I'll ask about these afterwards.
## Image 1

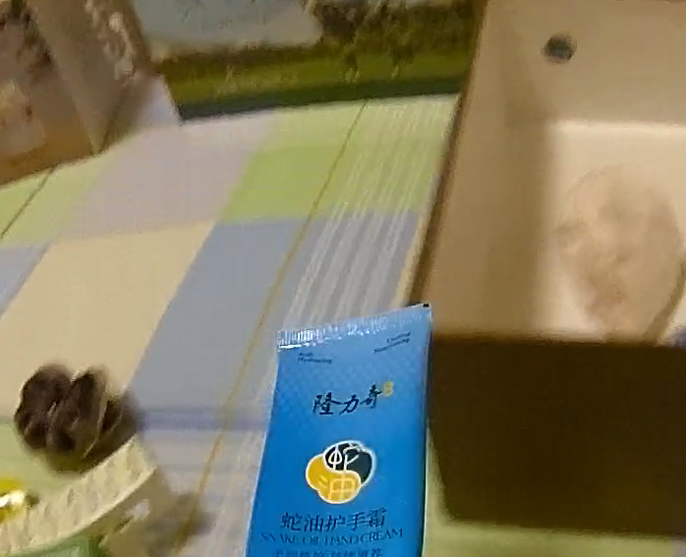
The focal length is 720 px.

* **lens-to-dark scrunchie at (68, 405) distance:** 14.4 inches.
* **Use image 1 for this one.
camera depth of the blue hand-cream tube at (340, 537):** 5.0 inches.
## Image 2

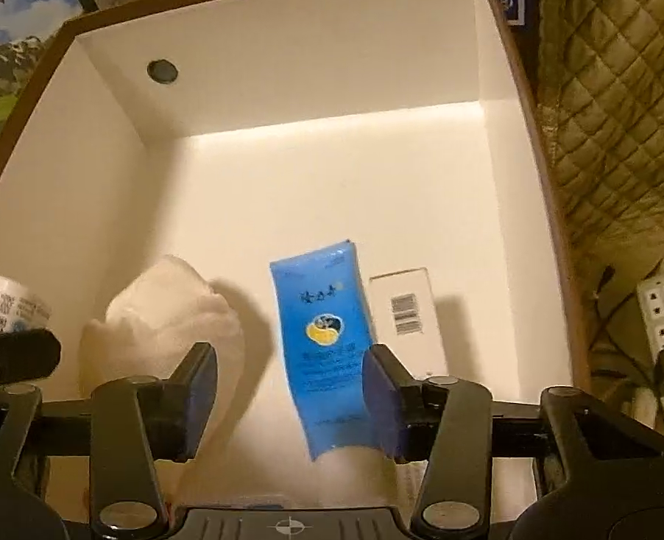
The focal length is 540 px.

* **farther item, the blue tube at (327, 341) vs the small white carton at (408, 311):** The blue tube.
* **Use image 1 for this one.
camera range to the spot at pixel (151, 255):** 20.0 inches.
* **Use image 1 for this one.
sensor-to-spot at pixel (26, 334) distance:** 18.8 inches.
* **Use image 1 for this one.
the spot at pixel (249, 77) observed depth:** 24.2 inches.
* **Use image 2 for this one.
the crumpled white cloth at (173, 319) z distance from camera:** 9.4 inches.
